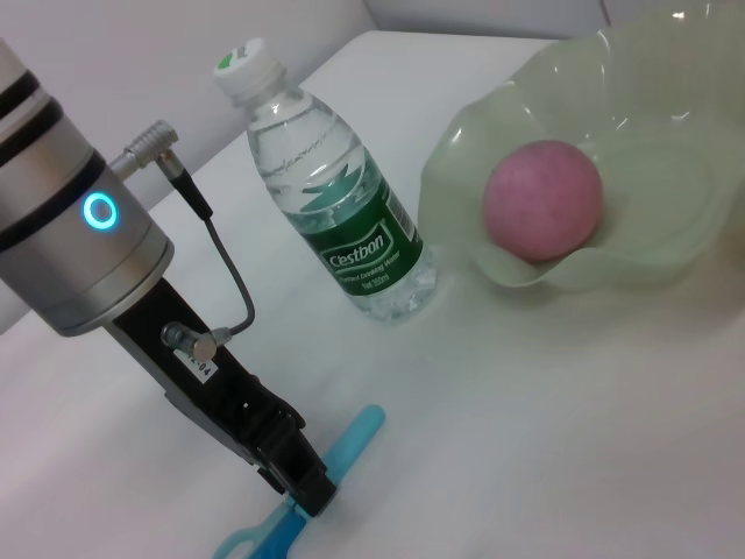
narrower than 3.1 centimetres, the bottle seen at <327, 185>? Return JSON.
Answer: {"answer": false}
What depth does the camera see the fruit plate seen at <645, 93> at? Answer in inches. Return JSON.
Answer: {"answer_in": 17.0}
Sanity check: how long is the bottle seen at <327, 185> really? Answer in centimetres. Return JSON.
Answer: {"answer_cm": 17.8}
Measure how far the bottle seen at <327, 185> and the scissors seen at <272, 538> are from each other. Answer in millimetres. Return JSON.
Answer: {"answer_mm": 182}
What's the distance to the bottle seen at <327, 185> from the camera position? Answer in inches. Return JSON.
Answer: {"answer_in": 14.6}
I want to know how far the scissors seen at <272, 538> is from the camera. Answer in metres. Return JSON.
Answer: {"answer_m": 0.356}
